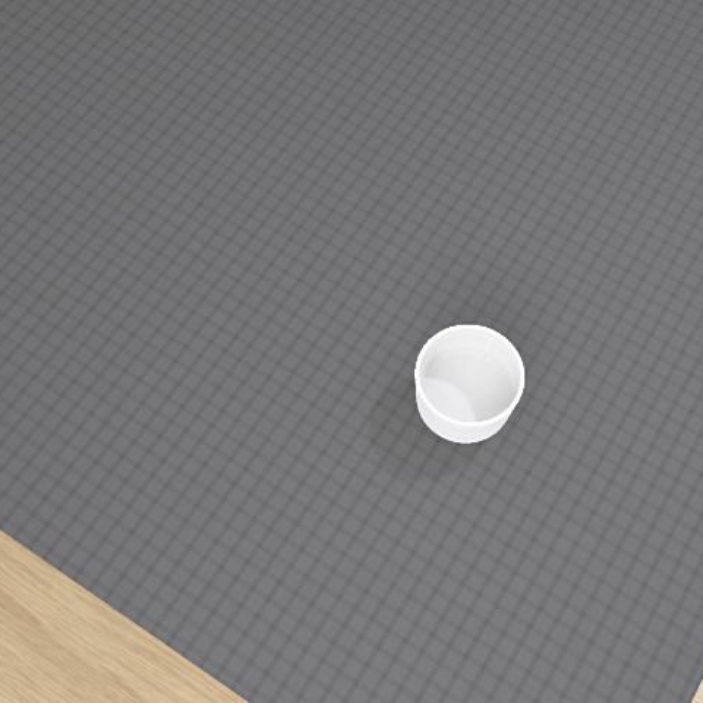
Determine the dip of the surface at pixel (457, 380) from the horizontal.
0°
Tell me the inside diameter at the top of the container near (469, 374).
5cm
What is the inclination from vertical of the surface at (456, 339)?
3°
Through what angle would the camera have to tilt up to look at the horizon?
67°
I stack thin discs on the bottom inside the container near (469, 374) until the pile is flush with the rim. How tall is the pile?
3cm
